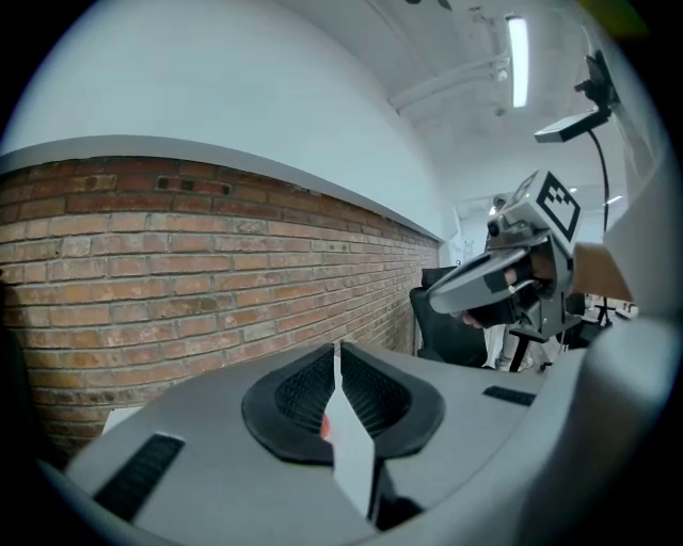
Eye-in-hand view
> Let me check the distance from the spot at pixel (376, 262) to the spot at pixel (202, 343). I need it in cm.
About 93.7 cm
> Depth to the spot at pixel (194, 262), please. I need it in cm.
About 35.2 cm
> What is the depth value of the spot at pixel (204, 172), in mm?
About 350 mm
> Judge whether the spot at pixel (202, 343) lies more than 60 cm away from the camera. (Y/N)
N
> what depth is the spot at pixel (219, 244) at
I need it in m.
About 0.402 m
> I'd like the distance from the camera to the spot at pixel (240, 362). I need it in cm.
About 42.2 cm
